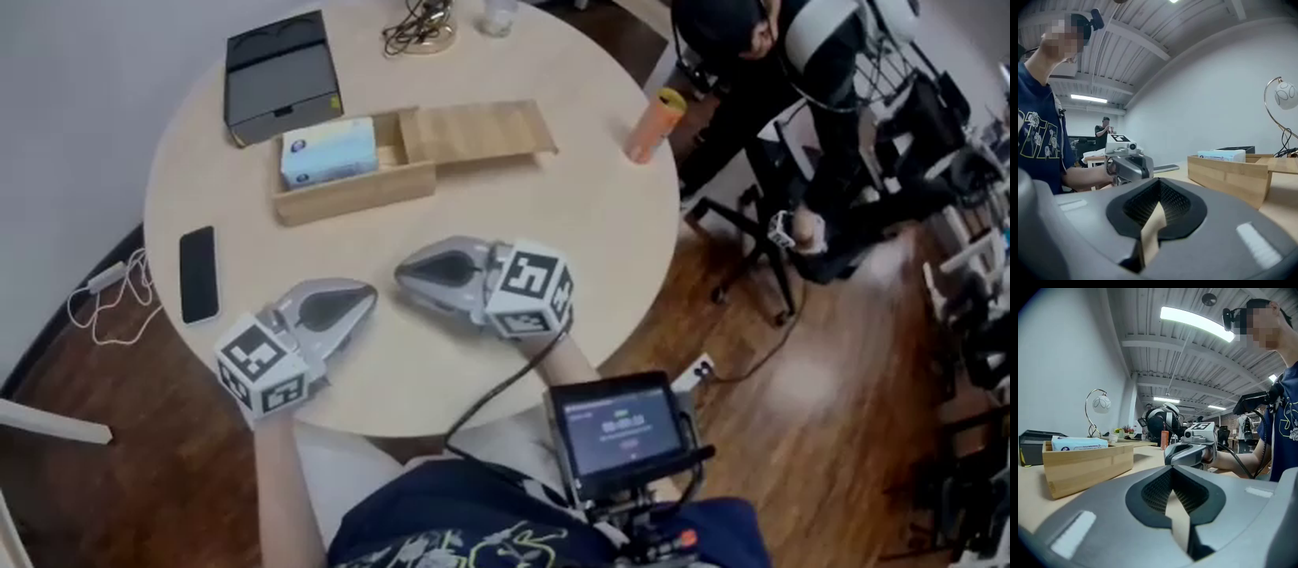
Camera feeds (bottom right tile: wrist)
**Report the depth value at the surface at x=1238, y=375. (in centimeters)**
176.6

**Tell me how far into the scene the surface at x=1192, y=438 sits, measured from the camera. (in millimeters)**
221

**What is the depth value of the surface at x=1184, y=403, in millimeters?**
4202

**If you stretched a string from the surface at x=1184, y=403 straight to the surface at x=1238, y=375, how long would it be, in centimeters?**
282.1

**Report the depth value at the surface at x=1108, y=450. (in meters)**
0.183

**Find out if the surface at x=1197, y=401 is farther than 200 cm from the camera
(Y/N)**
Y

